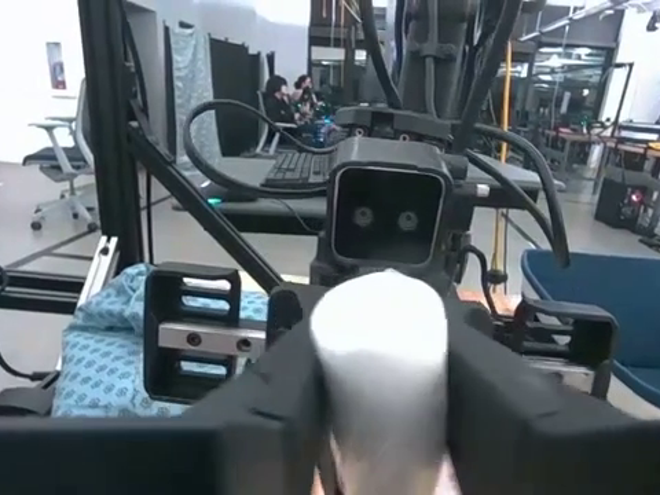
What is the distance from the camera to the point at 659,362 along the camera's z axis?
0.499 m

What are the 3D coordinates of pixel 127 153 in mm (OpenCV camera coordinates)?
(-218, -102, 485)

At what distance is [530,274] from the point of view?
43.9 centimetres

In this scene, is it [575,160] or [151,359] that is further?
[575,160]

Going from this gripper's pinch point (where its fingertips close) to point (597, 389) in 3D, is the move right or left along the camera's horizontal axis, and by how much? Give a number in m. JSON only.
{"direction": "right", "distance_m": 0.089}

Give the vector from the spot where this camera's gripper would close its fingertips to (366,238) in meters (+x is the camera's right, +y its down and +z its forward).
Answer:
(0.002, -0.023, 0.076)

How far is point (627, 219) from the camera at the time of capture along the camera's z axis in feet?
12.672

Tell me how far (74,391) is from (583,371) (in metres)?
0.374

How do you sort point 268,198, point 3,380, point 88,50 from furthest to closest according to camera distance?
point 3,380
point 268,198
point 88,50

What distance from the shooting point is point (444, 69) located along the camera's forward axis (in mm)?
272

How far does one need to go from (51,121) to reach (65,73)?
1.349 meters

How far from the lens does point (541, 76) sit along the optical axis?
4.866m

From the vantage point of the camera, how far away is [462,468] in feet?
0.277

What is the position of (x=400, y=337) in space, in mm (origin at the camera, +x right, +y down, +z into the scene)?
(13, 16, 78)

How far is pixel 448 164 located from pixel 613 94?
5.695 m

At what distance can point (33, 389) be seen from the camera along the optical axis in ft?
1.352

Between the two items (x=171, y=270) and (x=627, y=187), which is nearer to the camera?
(x=171, y=270)

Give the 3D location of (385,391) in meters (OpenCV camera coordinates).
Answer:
(0.010, 0.025, 0.077)

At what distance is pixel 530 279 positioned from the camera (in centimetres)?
43.0

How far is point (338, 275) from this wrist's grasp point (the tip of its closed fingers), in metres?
0.081

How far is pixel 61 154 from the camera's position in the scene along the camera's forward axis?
3.239m

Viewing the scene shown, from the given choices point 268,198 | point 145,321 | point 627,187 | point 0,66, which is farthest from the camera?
point 0,66

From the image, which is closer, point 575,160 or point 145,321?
point 145,321

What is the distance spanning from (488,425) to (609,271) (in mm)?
500

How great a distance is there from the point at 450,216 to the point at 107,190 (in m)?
0.436

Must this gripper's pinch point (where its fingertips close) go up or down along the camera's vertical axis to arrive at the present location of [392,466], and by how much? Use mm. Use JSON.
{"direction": "down", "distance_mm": 22}
